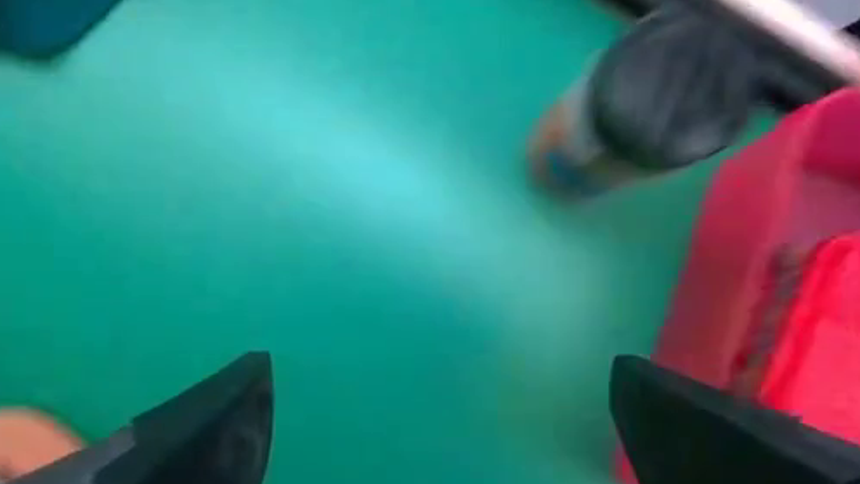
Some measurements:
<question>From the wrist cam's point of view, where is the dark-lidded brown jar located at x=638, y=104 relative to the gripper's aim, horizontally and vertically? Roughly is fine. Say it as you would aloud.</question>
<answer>right six centimetres, up five centimetres</answer>
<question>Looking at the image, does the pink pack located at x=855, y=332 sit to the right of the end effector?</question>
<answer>yep</answer>
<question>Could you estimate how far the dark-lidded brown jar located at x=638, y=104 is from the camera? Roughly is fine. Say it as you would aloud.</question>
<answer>seventeen centimetres</answer>
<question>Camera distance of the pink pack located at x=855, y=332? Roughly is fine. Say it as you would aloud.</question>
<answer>eighteen centimetres</answer>
